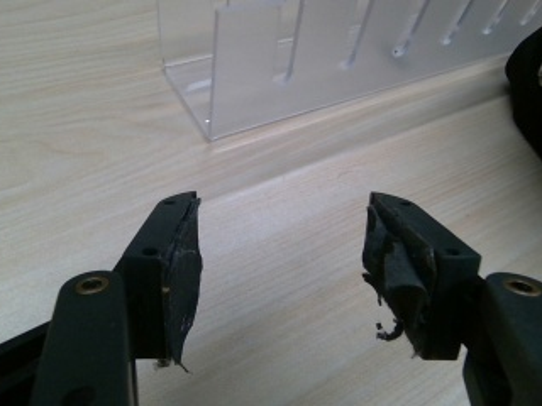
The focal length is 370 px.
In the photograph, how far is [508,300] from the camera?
66 millimetres

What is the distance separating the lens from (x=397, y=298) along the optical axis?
3.32 inches

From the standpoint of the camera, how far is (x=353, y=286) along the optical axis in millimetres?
157

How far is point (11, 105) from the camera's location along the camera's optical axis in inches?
7.11

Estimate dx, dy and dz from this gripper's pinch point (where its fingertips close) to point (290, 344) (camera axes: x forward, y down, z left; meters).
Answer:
(0.025, 0.046, -0.003)

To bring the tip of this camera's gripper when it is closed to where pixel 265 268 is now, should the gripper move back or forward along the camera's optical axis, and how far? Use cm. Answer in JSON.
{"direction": "forward", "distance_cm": 4.0}

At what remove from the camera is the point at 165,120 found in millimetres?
192

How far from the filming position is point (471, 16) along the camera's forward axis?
0.699 ft

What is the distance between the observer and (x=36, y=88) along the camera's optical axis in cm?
19.0

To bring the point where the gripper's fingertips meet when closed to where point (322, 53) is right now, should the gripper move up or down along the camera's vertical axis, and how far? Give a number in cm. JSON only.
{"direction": "up", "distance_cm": 7.8}

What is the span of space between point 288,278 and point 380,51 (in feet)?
0.427

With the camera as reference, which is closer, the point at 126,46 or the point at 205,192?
the point at 205,192

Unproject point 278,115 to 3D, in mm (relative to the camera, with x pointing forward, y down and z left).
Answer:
(201, -47, -4)

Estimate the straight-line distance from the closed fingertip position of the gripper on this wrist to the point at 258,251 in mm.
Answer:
47

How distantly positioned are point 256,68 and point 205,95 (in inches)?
1.99

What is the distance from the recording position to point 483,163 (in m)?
0.216

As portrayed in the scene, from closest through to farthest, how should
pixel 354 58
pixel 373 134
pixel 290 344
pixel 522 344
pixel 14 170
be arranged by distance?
pixel 522 344 < pixel 290 344 < pixel 14 170 < pixel 354 58 < pixel 373 134

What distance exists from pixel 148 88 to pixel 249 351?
0.496ft

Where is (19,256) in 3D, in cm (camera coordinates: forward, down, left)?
(13.8, 2.1, 9.9)

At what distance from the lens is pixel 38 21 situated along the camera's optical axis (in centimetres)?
22.3

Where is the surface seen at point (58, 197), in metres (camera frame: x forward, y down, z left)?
(0.156, -0.003, 0.093)

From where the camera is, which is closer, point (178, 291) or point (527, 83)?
point (178, 291)

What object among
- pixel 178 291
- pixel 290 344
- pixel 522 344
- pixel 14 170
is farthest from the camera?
pixel 14 170

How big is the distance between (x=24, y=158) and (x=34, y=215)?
0.111 ft

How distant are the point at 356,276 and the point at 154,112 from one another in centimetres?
13.2

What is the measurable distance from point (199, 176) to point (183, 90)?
0.060m

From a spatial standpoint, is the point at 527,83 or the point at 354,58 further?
the point at 527,83
